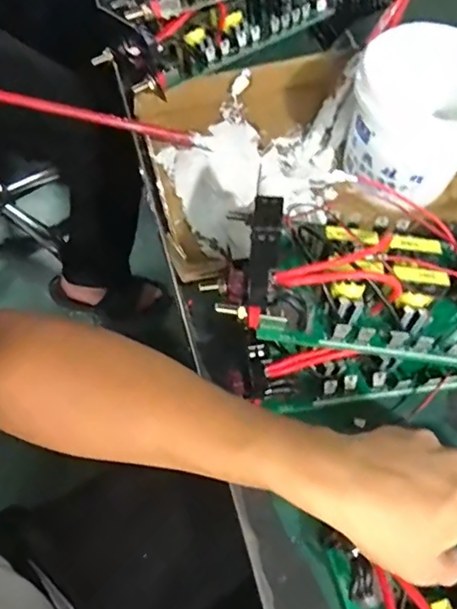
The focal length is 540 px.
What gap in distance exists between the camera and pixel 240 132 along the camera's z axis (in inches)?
22.61

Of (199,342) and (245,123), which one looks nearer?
(199,342)

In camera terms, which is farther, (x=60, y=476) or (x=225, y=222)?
(x=60, y=476)

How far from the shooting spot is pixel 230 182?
55.0 centimetres

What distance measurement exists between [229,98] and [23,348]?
1.348ft

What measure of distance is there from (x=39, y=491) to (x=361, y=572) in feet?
1.338

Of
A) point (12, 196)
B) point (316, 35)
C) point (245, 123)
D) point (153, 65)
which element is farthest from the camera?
point (12, 196)

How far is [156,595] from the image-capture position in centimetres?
53.8

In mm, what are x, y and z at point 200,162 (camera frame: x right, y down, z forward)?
(-29, -147, 553)

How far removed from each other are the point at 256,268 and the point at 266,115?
0.308m

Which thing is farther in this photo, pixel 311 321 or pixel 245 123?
pixel 245 123

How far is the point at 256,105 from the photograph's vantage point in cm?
60.5

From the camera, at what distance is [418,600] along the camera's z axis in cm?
34.0

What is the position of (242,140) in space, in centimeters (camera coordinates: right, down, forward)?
(1.4, -17.3, 56.5)

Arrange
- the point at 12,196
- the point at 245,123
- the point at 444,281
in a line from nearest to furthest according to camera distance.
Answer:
the point at 444,281 → the point at 245,123 → the point at 12,196

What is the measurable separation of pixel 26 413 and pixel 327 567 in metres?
0.235

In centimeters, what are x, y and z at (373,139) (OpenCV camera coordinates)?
(12.8, -14.6, 47.7)

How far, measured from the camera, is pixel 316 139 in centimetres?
55.7

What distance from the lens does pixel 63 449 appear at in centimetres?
32.0

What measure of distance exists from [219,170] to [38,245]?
912 millimetres

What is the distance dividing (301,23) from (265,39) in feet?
0.167

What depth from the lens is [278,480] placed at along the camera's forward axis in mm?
297

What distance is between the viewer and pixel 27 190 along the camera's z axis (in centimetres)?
131.3
